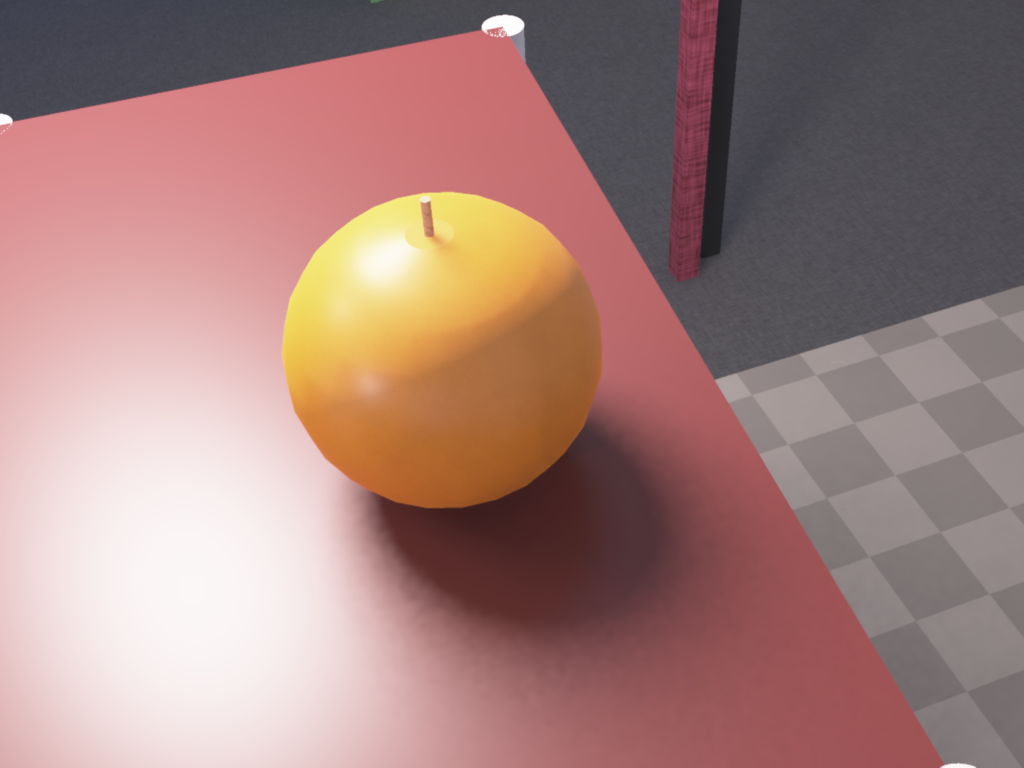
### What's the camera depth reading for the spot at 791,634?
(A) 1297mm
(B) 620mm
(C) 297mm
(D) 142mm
(C) 297mm

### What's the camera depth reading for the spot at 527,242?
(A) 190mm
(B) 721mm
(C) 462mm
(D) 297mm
(D) 297mm

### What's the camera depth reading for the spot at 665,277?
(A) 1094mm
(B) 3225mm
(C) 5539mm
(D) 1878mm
(D) 1878mm

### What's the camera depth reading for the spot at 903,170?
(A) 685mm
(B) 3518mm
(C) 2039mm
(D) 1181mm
(C) 2039mm

